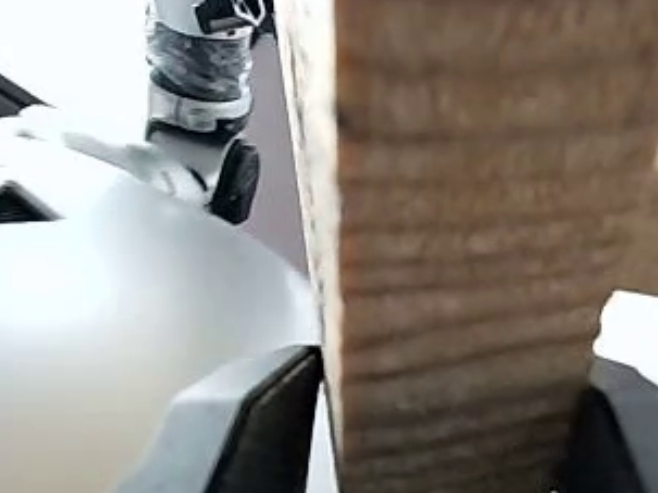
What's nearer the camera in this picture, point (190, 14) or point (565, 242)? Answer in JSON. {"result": "point (565, 242)"}
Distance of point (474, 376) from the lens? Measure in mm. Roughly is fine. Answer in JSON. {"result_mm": 73}
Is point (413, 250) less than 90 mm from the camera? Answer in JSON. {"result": true}
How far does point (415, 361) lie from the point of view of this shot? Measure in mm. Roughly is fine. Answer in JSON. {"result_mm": 72}
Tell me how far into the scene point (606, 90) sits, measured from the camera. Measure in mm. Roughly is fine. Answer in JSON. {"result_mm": 59}
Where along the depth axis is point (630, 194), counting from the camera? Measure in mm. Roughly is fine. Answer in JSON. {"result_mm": 63}
